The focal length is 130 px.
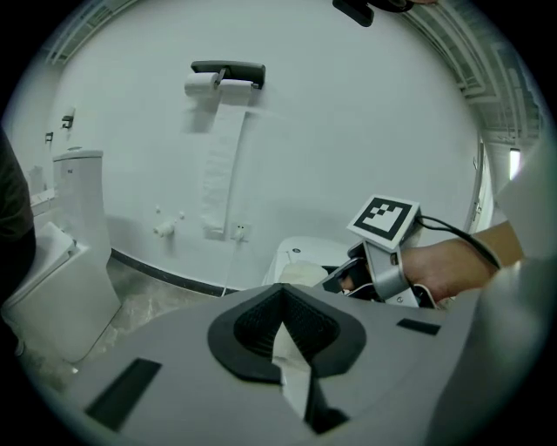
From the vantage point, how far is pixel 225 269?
0.596m

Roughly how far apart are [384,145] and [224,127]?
0.676 metres

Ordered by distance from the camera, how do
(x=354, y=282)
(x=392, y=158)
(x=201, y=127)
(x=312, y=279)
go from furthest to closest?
(x=392, y=158)
(x=201, y=127)
(x=312, y=279)
(x=354, y=282)

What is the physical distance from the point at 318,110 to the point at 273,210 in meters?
0.442

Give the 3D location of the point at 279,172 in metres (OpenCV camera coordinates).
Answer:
(0.000, -0.190, 0.478)

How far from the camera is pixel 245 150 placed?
44.5 cm

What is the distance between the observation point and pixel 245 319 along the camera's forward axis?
0.209 feet

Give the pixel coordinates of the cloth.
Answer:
(300, 273)

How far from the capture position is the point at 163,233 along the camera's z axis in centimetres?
44.9

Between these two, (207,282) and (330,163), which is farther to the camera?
(207,282)

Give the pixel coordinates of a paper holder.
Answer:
(227, 74)

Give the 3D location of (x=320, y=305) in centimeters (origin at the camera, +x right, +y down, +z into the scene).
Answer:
(2.5, 5.2, 7.2)

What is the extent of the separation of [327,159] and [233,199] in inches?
15.87

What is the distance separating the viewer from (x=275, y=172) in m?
0.478

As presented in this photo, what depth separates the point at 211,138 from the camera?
37.3cm

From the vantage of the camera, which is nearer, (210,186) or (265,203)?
(210,186)

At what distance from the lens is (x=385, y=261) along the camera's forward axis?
10.0 cm

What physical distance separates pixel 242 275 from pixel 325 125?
761 millimetres

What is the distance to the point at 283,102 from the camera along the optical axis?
39.5cm
